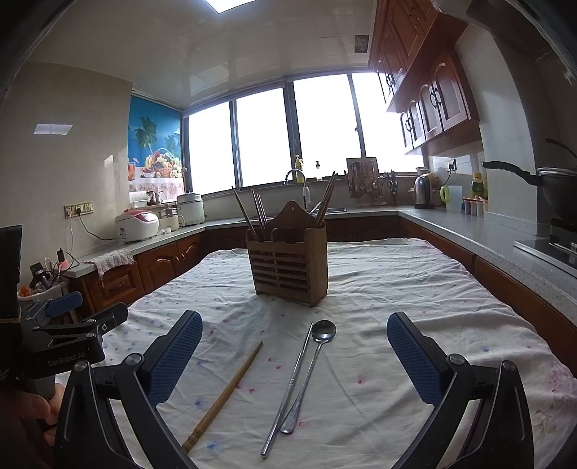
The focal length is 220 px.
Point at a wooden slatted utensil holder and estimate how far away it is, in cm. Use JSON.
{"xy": [289, 267], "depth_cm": 39.7}
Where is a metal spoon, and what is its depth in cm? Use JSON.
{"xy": [323, 333], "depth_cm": 28.7}
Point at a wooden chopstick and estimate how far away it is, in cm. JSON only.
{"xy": [225, 394], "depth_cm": 19.4}
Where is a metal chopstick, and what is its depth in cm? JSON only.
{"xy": [277, 419], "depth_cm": 16.4}
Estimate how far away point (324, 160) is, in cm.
205.5
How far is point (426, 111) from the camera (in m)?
1.065
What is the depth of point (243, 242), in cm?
161.8
